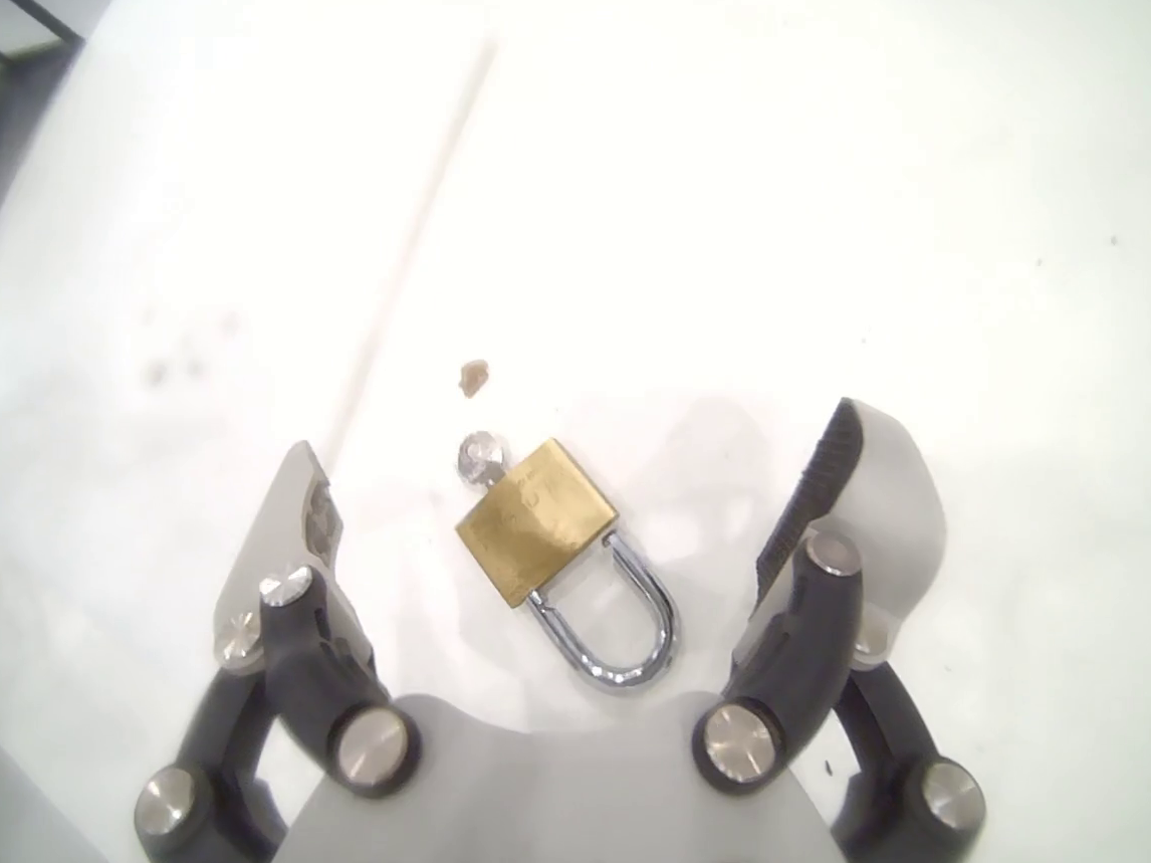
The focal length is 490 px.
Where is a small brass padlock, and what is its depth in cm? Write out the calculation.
Pixel: (542, 510)
Edge pixels: (469, 436), (654, 677)
Apparent size = √((654 - 469)² + (677 - 436)²) = 304 px
True size ≈ 9.9 cm
Depth = focal length × true size / apparent size = 490 × 9.9 / 304 = 16.0 cm
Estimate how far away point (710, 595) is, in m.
0.144
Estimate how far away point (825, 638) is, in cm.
6.6
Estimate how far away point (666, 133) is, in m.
0.180
